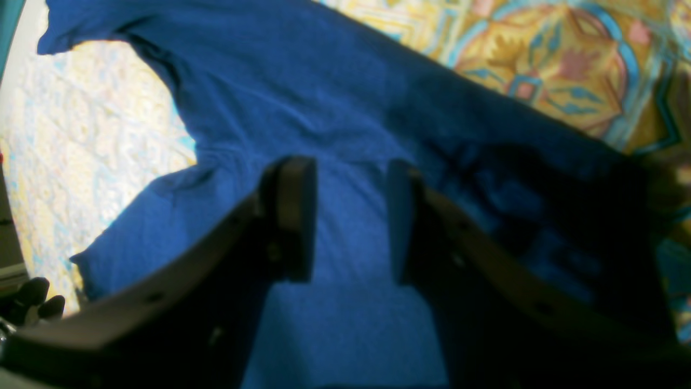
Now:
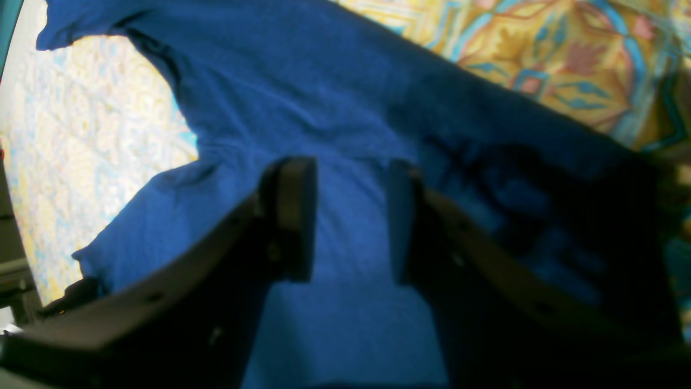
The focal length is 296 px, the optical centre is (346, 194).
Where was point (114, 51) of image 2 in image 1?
[114, 56]
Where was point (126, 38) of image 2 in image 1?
[127, 43]
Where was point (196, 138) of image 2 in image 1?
[194, 142]
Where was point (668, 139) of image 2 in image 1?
[662, 141]
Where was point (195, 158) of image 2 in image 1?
[194, 162]
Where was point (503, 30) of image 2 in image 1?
[498, 37]
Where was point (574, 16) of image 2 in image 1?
[569, 23]
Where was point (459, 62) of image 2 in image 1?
[455, 68]
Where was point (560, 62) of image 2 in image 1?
[554, 68]
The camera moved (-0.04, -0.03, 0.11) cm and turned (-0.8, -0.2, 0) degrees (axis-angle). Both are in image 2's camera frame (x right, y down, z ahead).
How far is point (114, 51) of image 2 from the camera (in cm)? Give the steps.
Match in image 1: (114, 56)
Lens distortion: small
With the camera's turn undone = (114, 56) rotated by (0.8, 0.2, 0) degrees = (114, 51)
Parallax in x = 114 − 114 = 0 px, too small to triangulate
Depth ≈ 37.2 cm
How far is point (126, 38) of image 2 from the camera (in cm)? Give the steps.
Match in image 1: (127, 43)
Lens distortion: small
With the camera's turn undone = (127, 43) rotated by (0.8, 0.2, 0) degrees = (127, 38)
Parallax in x = 127 − 126 = 1 px, too small to triangulate
Depth ≈ 34.9 cm
